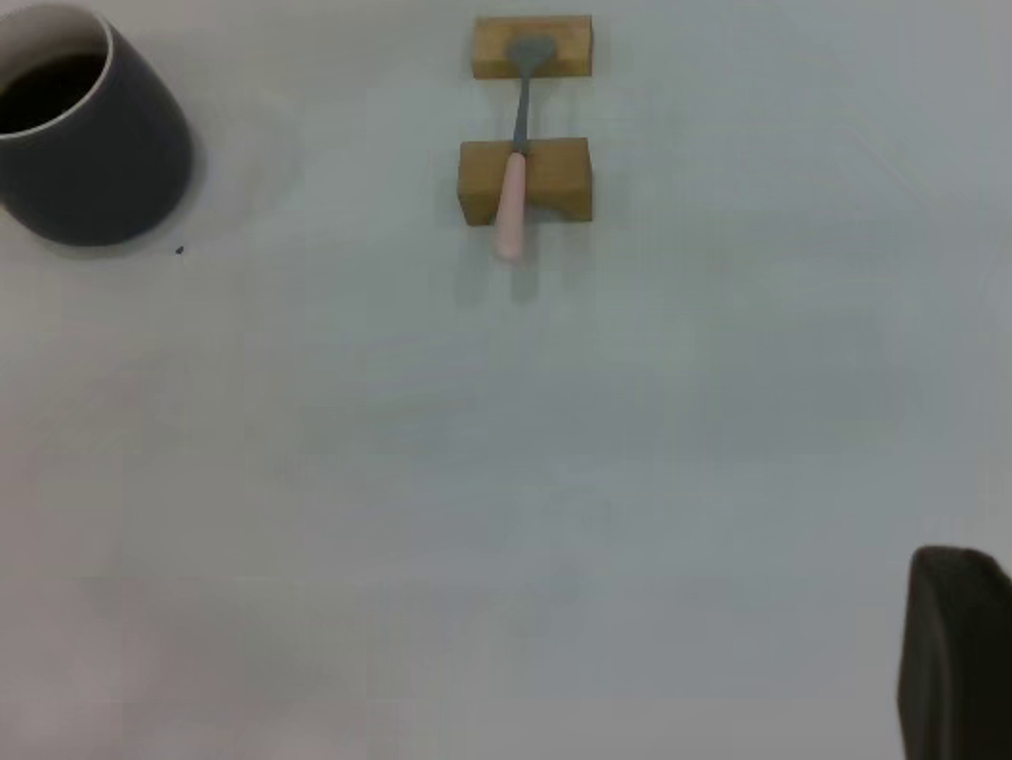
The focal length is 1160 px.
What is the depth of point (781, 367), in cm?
50.1
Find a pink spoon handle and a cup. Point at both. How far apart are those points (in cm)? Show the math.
Pink spoon handle: at (510, 211), depth ≈ 51.7 cm
Cup: at (96, 138), depth ≈ 50.7 cm
Offset in the image plane ≈ 18.0 cm
Depth offset = 51.7 − 50.7 = 1.0 cm
Straight-line distance = √(offset in the image plane² + depth offset²) = √(18.0² + 1.0²) = 18.0 cm
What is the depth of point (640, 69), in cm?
58.0
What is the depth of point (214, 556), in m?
0.482
